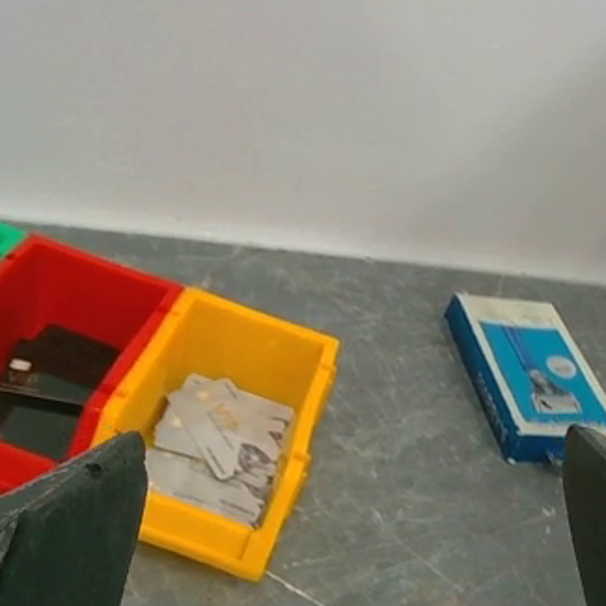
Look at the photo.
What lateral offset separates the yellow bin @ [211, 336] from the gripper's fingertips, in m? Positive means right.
-0.108
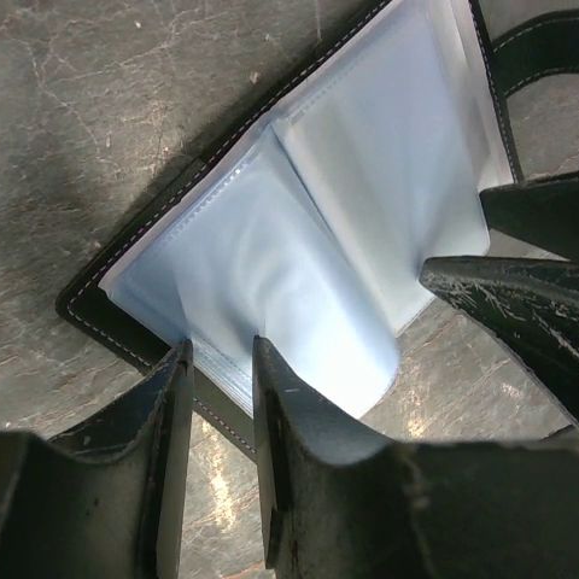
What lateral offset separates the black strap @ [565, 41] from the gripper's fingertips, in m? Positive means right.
0.113
